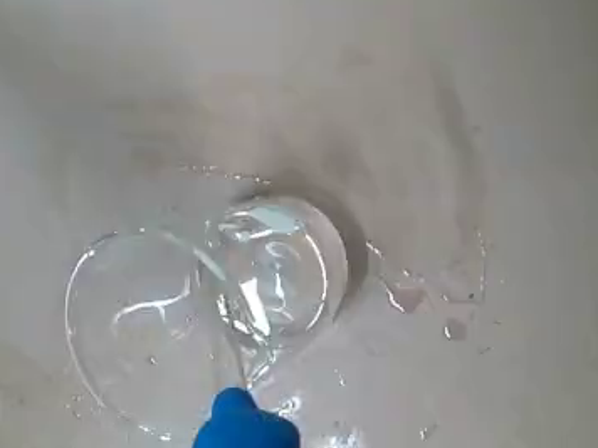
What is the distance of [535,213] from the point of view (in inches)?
12.19

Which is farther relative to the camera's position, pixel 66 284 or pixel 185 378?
pixel 66 284

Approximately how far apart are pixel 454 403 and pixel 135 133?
0.788ft

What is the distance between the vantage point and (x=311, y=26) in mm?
338

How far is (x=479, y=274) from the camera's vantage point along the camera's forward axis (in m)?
0.33

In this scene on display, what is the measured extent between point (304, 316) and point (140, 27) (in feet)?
0.63

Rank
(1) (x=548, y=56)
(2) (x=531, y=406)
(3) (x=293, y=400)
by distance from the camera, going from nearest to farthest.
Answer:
(1) (x=548, y=56) < (2) (x=531, y=406) < (3) (x=293, y=400)

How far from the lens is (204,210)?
0.38 metres

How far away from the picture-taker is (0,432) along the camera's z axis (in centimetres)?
49.1

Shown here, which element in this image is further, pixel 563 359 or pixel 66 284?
pixel 66 284

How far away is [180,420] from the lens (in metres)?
0.42

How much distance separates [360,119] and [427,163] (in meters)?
0.04

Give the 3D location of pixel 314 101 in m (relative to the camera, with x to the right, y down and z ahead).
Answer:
(0.008, -0.063, 0.344)

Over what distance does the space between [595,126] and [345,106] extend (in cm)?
11.8

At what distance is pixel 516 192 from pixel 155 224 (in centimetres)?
21.0

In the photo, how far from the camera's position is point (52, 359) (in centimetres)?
45.4

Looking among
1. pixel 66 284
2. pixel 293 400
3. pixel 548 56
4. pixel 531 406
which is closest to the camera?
pixel 548 56

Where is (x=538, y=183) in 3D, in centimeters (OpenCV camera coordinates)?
(11.1, -1.8, 30.7)

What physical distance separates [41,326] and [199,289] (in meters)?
0.14

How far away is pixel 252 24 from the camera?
1.148 ft

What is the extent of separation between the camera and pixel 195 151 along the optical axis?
0.38m

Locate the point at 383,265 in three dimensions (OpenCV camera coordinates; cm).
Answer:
(4.4, 2.2, 34.4)
